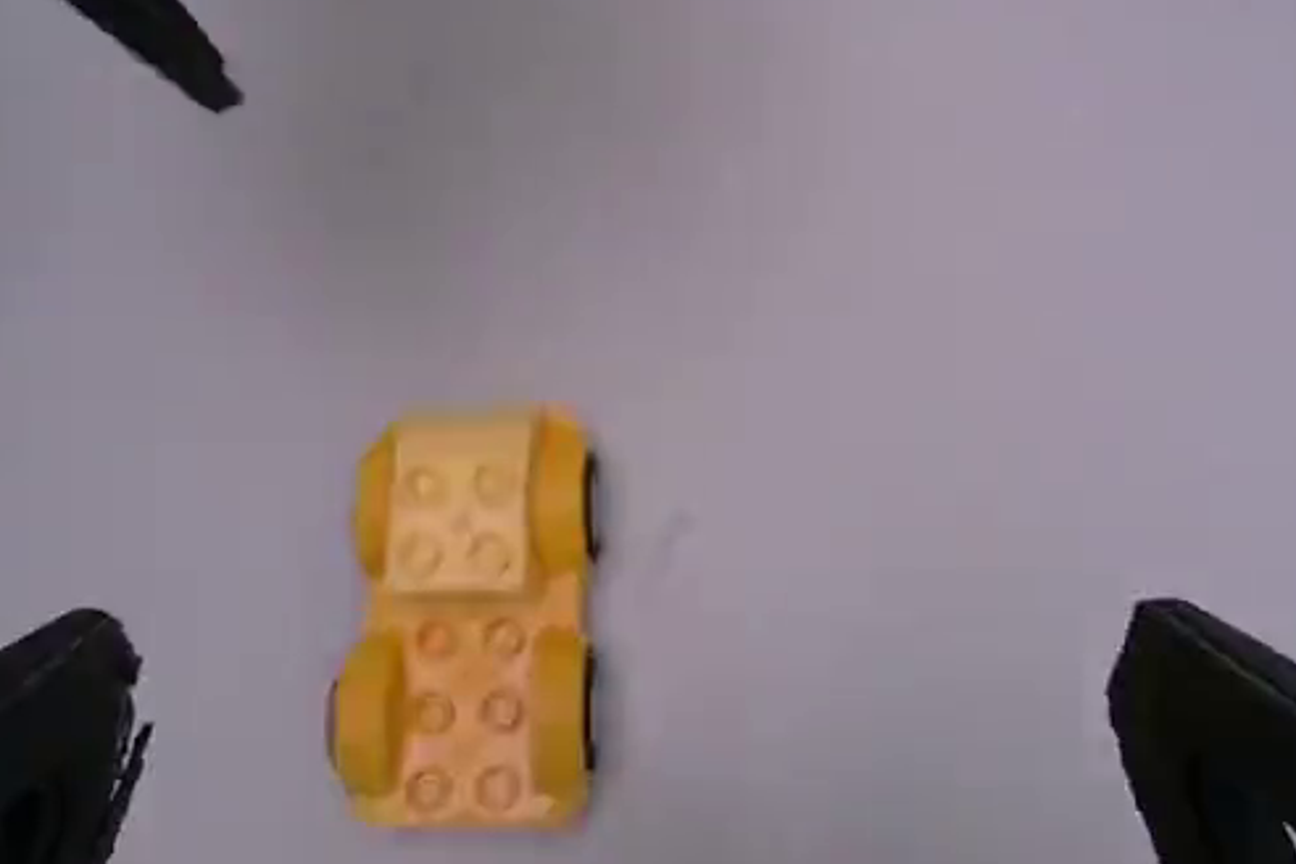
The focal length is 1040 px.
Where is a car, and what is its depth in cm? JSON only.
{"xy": [467, 620], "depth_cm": 23.8}
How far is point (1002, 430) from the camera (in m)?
0.275
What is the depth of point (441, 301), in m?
0.304
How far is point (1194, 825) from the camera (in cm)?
8.3
